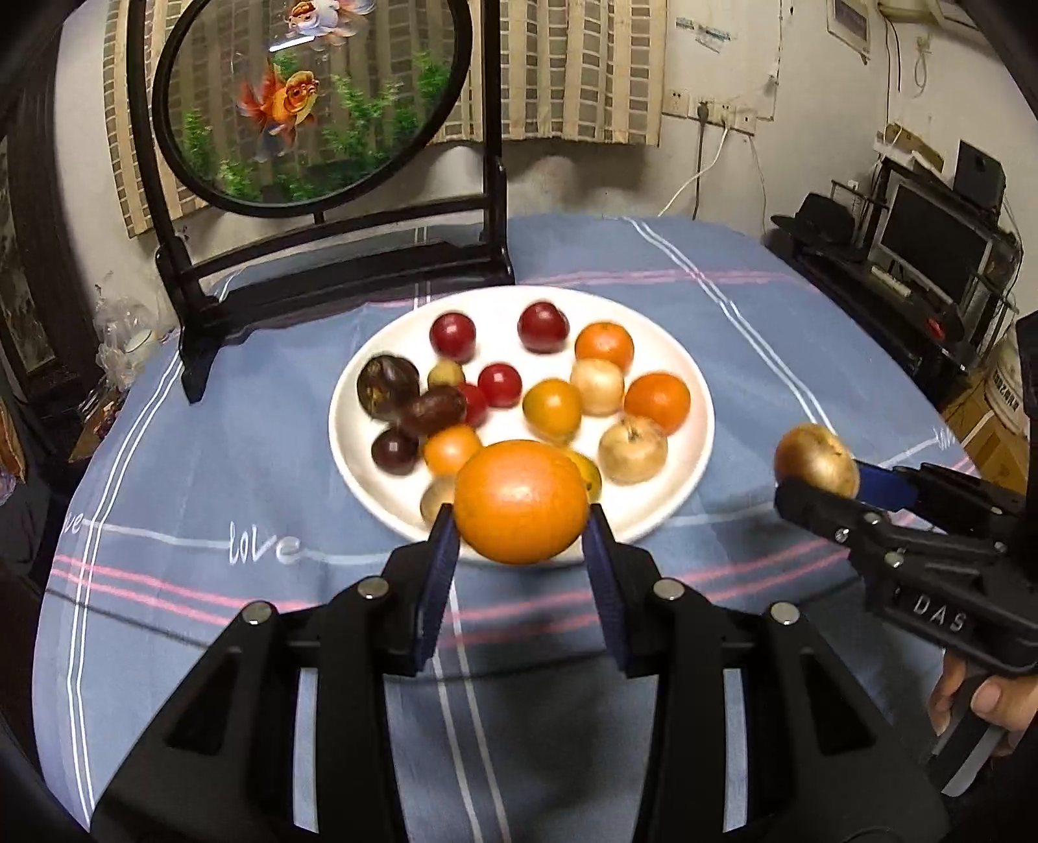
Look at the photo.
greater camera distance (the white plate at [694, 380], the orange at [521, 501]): white plate
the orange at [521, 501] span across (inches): 1.5
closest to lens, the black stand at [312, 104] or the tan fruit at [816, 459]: tan fruit
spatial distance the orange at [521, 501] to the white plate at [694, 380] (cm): 20.7
